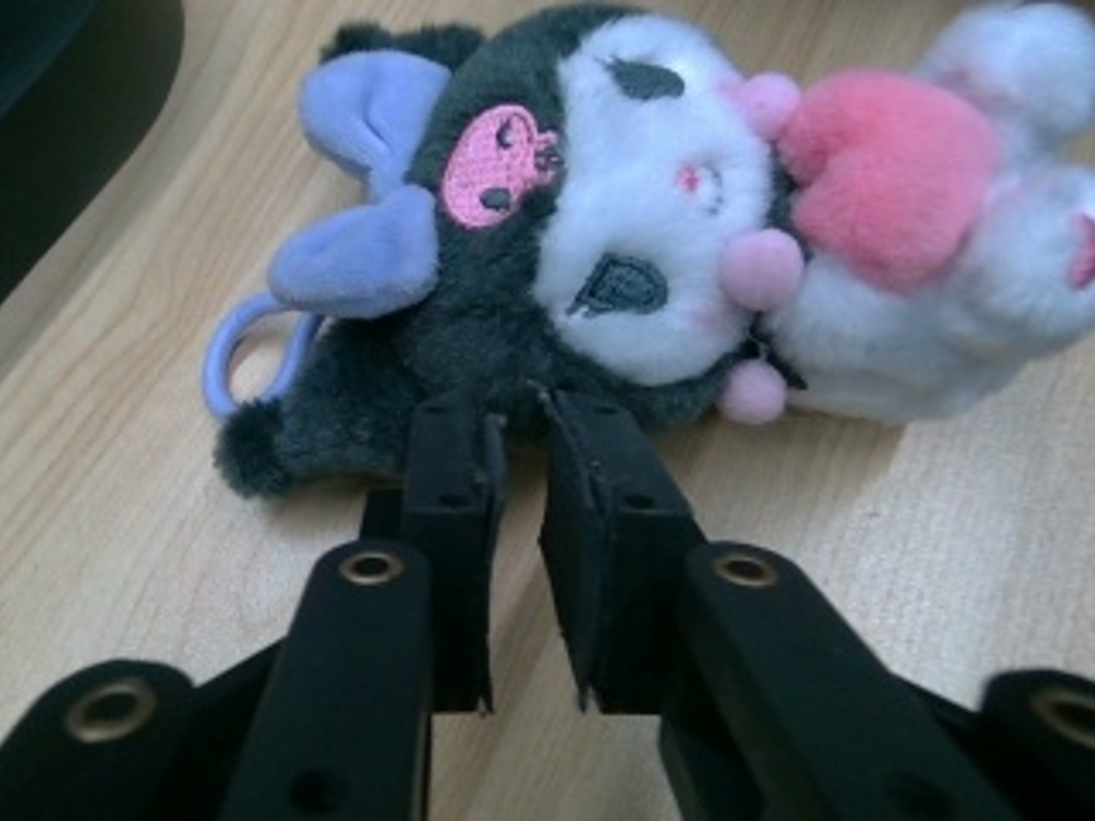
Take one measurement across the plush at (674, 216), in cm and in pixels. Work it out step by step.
Real size: about 10.8 cm
Endpoints: (270, 265), (1086, 168)
Size in the image = sqrt((1086 - 270)^2 + (265 - 168)^2) = 822 px
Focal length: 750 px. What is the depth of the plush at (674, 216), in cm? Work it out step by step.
Depth = focal length * real size / size in the image = 750 * 10.8 / 822 = 9.9 cm
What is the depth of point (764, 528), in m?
0.127
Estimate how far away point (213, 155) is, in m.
0.180
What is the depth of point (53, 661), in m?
0.132
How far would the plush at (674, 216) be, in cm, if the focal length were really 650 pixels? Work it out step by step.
Depth = focal length * real size / size in the image = 650 * 10.8 / 822 = 8.5 cm
